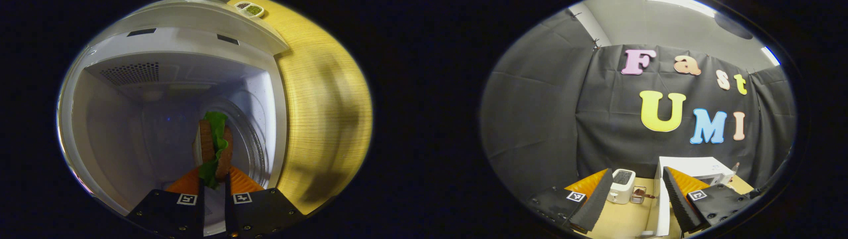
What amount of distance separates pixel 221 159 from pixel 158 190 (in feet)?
0.25

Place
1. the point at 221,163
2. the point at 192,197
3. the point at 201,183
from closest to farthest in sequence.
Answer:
the point at 192,197 < the point at 201,183 < the point at 221,163

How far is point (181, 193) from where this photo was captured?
0.226ft

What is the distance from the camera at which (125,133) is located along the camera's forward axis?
16.0 centimetres

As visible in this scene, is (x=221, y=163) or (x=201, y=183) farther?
(x=221, y=163)

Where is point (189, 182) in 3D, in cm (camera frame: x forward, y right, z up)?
(9.0, -2.3, -6.9)

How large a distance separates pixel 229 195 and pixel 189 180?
48 mm

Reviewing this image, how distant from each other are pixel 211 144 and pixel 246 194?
0.07 meters

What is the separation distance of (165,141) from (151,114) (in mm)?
101

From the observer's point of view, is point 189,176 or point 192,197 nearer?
point 192,197

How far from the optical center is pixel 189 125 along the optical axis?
306mm

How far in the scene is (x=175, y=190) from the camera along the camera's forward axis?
0.235 feet

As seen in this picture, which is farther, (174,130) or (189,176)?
(174,130)

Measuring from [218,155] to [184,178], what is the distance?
0.159ft

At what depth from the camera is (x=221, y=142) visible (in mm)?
119

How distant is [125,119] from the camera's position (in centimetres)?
16.7

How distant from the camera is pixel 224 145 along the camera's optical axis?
4.62 inches

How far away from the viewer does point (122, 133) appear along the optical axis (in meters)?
0.15

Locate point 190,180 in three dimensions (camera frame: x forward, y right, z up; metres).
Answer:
(0.093, -0.023, -0.069)

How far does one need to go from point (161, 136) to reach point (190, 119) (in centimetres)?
10.5

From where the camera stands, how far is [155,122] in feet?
0.90

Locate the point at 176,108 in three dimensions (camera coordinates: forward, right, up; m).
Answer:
(0.291, -0.103, 0.042)

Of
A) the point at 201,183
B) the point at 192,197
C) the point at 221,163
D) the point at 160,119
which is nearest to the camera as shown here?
the point at 192,197
